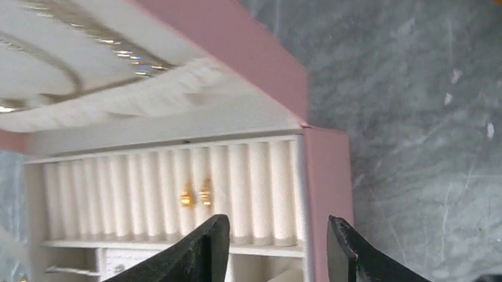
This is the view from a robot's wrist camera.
Input: If a vertical line is drawn on the image halfway between the gold earring at pixel x=188, y=197 and the lid at pixel x=67, y=49, is the lid at pixel x=67, y=49 to its left or right?
Output: left
Input: Suppose a depth sensor's output is colored so far things are bright and near things are dark. Which of the gold earring at pixel x=188, y=197 or the lid at pixel x=67, y=49 shows up brighter?
Output: the gold earring
Input: In the camera view, is neither 'the gripper is right of the lid at pixel x=67, y=49' nor 'the lid at pixel x=67, y=49 is left of the gripper' false?
Output: yes
Input: A gripper starting at the camera moves straight at a fixed speed. Which of the lid at pixel x=67, y=49 or the gold earring at pixel x=188, y=197 takes more time to reach?
Output: the gold earring
Input: Would at least one of these be false in the camera view: 'the gold earring at pixel x=188, y=197 is left of the gripper', 'the gripper is right of the gold earring at pixel x=188, y=197'?
Output: no
